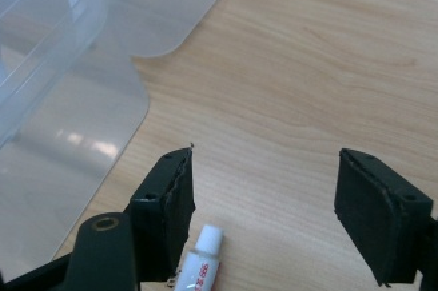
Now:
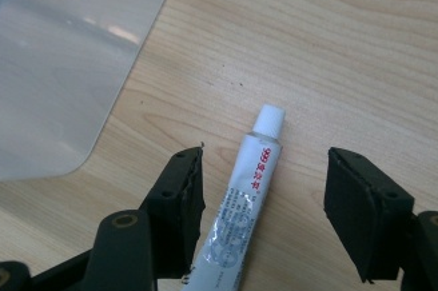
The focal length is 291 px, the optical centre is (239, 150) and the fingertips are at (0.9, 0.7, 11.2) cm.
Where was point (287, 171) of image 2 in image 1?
[227, 285]
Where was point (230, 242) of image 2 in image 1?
out of view
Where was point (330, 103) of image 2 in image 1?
[264, 221]
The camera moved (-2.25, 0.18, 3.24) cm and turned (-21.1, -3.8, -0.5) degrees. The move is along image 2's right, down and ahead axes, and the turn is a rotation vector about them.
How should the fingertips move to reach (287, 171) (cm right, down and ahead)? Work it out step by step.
In image 1: (227, 285)
Lens distortion: small
Corrected for the turn = (227, 285) rotated by (21.1, 3.8, 0.5) degrees = (246, 169)
Disparity in x = 246 - 287 = -41 px
Pixels from centre = 246 - 239 = 7 px
Depth = (focal length × move right - pixels from centre × move ahead) / disparity = (291 × (-2.25) - 7 × 3.24) / (-41) = (-654.75 - 22.68) / (-41) = -677.43 / (-41) = 16.5 cm
Right of the camera = (x - centre x) × depth / focal length = (287 - 239) × 16.5 / 291 = 2.7 cm
Down from the camera = (y - centre y) × depth / focal length = (171 - 150) × 16.5 / 291 = 1.2 cm
From the fingertips = (right, down, depth) - fingertips = (2.7, 1.2, 16.5) - (0.9, 0.7, 11.2) = (1.8, 0.5, 5.3) cm
If I closed now, would that point be between the fingertips? no
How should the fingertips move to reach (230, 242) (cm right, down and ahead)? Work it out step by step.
In image 1: out of view, so can't triangulate
Depth by eye ≈ 15.4 cm
Right of the camera = (x - centre x) × depth / focal length = (230 - 239) × 15.4 / 291 = -0.5 cm
Down from the camera = (y - centre y) × depth / focal length = (242 - 150) × 15.4 / 291 = 4.9 cm
From the fingertips = (right, down, depth) - fingertips = (-0.5, 4.9, 15.4) - (0.9, 0.7, 11.2) = (-1.4, 4.2, 4.2) cm
If I closed now, would that point be between the fingertips? no
